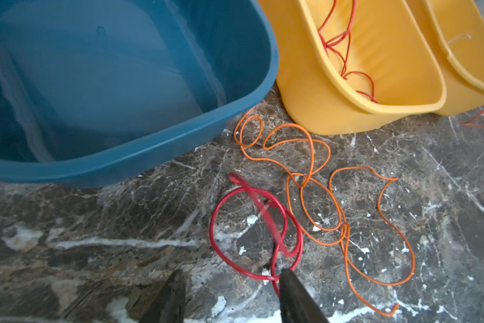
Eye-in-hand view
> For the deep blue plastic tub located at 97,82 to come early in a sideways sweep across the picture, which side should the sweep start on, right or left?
left
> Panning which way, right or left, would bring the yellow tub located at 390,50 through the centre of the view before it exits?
right
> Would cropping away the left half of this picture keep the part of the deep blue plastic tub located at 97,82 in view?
no
